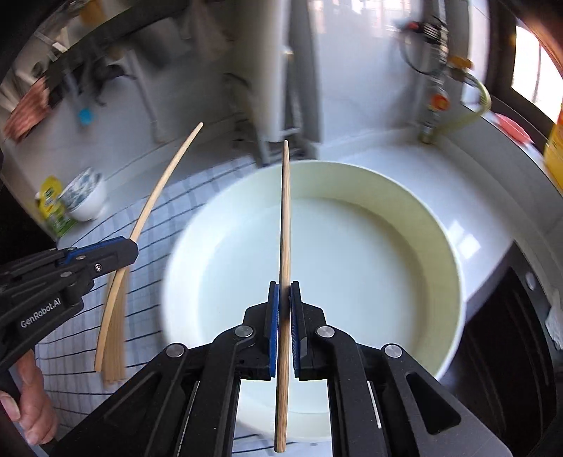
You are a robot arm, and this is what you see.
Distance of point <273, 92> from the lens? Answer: Point <273, 92> sits about 0.249 m away.
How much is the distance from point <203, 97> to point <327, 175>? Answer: Just about 0.390 m.
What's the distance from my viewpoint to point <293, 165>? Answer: It's roughly 0.258 m from the lens.
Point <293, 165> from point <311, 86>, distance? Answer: approx 0.150 m
